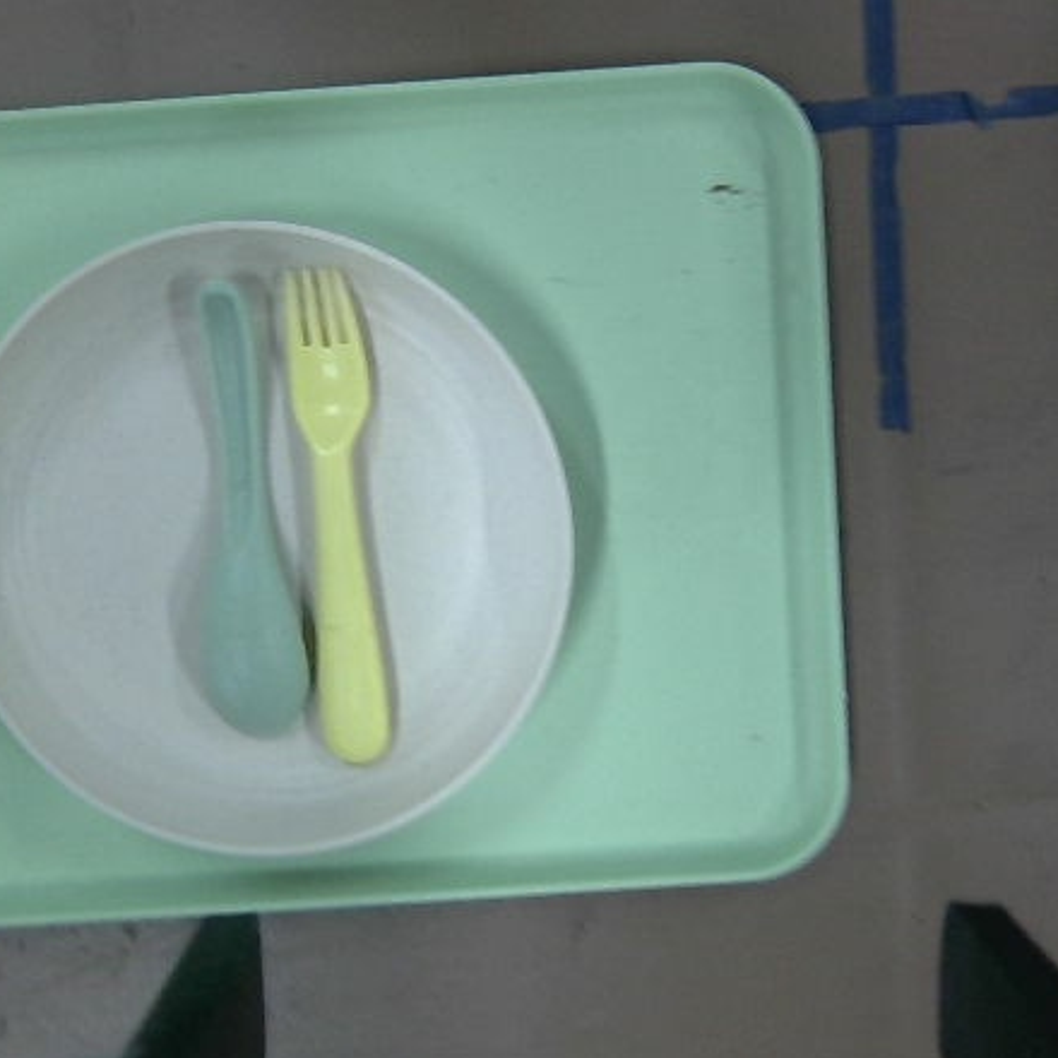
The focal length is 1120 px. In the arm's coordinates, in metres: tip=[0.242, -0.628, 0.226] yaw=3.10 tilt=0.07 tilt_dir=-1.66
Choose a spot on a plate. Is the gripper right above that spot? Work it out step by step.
Plate: pixel (78, 498)
Spot straight below the gripper: (552, 688)
Error right in the image ≈ -0.154 m
Error up in the image ≈ 0.069 m
Image right, in the arm's axes = (cos(yaw), sin(yaw)) = (cos(3.10), sin(3.10)) = (-0.999, 0.042)
Image up, in the arm's axes = (-sin(yaw), cos(yaw)) = (-0.042, -0.999)
Move = error right · image right + error up · image up = -0.154 · (-0.999, 0.042) + 0.069 · (-0.042, -0.999) = (0.151, -0.075) m
Target = tip + move = (0.242, -0.628) + (0.151, -0.075) = (0.393, -0.703) m
Length of the move = √(0.151² + (-0.075)²) = 0.169 m
Lined up (within 0.02 m)? 0.169 ≥ 0.02, so no
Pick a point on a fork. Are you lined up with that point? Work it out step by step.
Fork: pixel (323, 330)
Spot straight below the gripper: (552, 688)
Error right in the image ≈ -0.070 m
Error up in the image ≈ 0.120 m
Image right, in the arm's axes = (cos(yaw), sin(yaw)) = (cos(3.10), sin(3.10)) = (-0.999, 0.042)
Image up, in the arm's axes = (-sin(yaw), cos(yaw)) = (-0.042, -0.999)
Move = error right · image right + error up · image up = -0.070 · (-0.999, 0.042) + 0.120 · (-0.042, -0.999) = (0.065, -0.123) m
Target = tip + move = (0.242, -0.628) + (0.065, -0.123) = (0.307, -0.751) m
Length of the move = √(0.065² + (-0.123)²) = 0.139 m
Lined up (within 0.02 m)? 0.139 ≥ 0.02, so no
